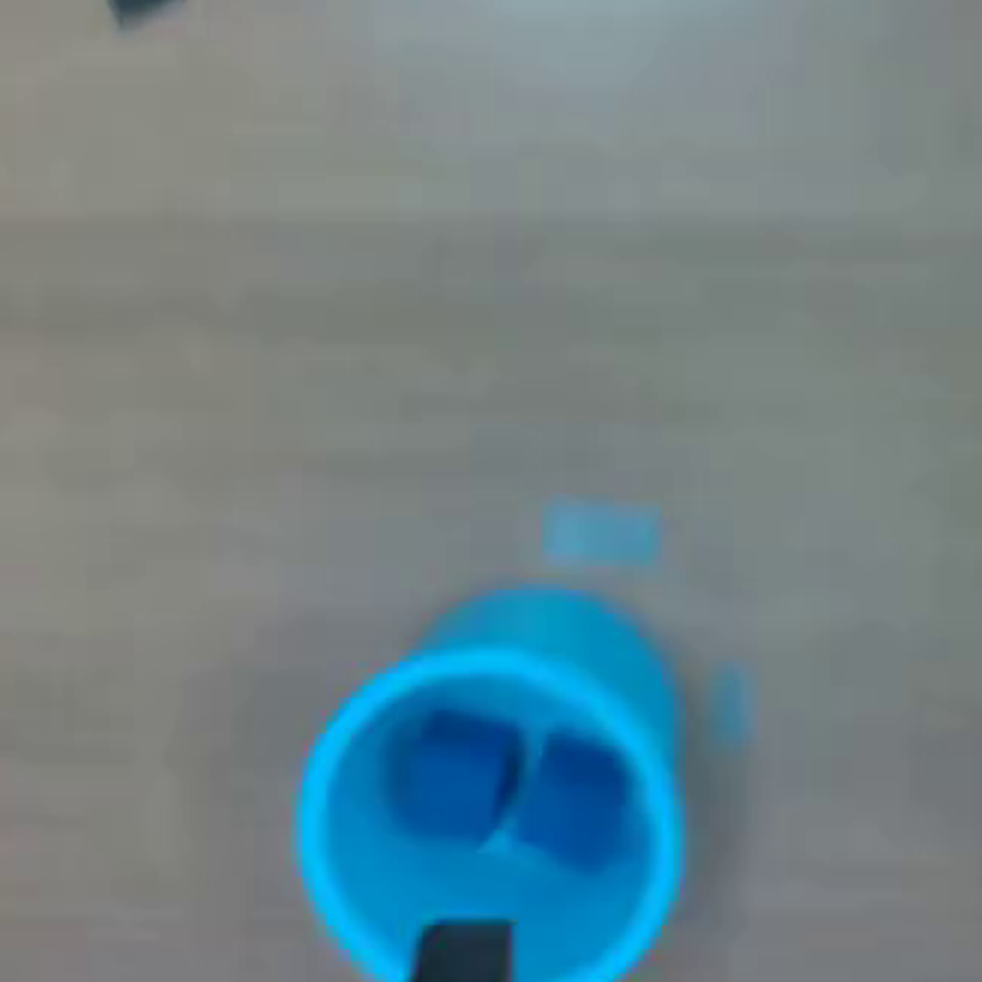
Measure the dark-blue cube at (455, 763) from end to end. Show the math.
Actual size ≈ 3.5 cm
Opposite edges: (440, 840), (466, 714)
Size in the image = √((466 - 440)² + (840 - 714)²) = 129 px
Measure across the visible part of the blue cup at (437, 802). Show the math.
Actual size ≈ 9.9 cm
Opposite edges: (300, 802), (681, 802)
Size in the image = 681 - 300 = 381 px
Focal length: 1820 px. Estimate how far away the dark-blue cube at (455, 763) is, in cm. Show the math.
Distance = focal length · actual size / size in the image = 1820 · 3.5 / 129 = 49.4 cm
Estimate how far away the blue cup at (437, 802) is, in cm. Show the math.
Distance = focal length · actual size / size in the image = 1820 · 9.9 / 381 = 47.3 cm
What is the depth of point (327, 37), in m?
0.497
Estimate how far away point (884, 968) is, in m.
0.544
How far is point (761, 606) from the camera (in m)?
0.523
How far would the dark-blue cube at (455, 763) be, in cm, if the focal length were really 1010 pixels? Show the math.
Distance = focal length · actual size / size in the image = 1010 · 3.5 / 129 = 27.4 cm
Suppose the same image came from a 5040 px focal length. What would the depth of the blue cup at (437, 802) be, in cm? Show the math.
Distance = focal length · actual size / size in the image = 5040 · 9.9 / 381 = 131.0 cm
